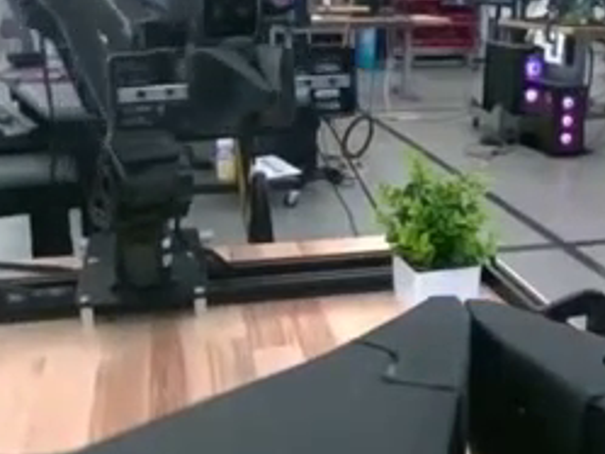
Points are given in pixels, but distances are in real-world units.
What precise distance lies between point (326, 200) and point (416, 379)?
3602mm

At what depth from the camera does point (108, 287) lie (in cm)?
80.0

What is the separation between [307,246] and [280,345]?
0.842 feet

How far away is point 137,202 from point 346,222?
2607mm

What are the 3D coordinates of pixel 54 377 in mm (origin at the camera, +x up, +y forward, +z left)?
(-124, 686, 202)

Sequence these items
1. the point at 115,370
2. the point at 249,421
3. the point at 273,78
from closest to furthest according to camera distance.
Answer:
1. the point at 249,421
2. the point at 273,78
3. the point at 115,370

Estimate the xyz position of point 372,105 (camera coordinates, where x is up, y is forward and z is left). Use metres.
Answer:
(0.847, 5.453, -0.502)

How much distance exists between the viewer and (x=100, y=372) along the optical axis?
68.8cm

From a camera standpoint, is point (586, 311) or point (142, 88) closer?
point (142, 88)

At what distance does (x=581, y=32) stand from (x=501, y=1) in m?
0.737

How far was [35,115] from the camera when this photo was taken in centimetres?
118.4

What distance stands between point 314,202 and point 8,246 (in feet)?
8.499

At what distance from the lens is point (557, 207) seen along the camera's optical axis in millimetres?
3720

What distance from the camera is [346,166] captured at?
161.32 inches

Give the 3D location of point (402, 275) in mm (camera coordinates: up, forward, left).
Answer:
(-45, 745, -96)

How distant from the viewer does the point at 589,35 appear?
14.268ft

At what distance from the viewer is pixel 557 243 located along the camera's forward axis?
128.07 inches

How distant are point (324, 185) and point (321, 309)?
10.194 feet

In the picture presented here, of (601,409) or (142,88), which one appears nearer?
(601,409)

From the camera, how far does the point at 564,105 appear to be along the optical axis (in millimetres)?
4447

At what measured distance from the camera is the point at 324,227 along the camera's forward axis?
10.782 ft

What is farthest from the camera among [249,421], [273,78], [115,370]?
[115,370]
